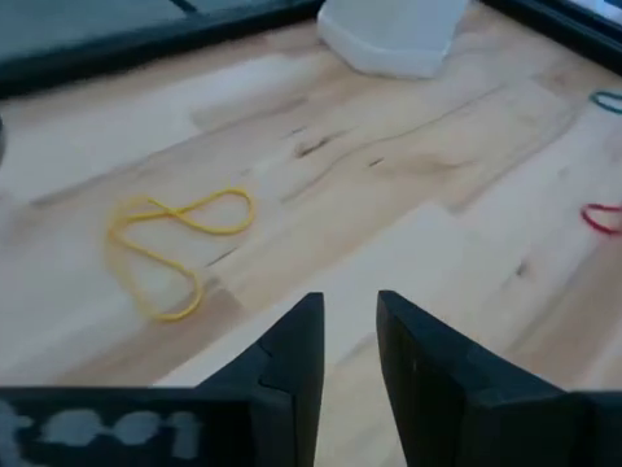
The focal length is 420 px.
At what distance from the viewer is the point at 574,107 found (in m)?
0.382

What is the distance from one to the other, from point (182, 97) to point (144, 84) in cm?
3.1

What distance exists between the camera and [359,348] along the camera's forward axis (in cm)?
20.5

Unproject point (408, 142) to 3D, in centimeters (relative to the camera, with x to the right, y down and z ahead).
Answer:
(7.3, -6.8, 31.4)

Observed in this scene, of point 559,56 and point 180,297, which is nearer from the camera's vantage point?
point 180,297

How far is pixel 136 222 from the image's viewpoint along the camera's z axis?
0.235 metres

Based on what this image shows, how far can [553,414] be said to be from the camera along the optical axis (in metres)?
0.041

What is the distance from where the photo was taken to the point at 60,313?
0.644 feet

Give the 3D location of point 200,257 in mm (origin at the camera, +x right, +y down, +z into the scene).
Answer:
(-59, 13, 226)

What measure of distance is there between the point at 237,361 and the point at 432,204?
23.0 centimetres

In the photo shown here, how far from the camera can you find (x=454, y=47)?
42.1 centimetres

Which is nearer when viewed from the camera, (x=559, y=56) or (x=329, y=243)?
(x=329, y=243)

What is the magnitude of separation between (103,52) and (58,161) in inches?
4.05

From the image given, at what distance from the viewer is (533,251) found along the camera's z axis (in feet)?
0.860

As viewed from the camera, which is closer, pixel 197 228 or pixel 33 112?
pixel 197 228

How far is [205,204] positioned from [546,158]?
10.29 inches

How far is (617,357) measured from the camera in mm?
221
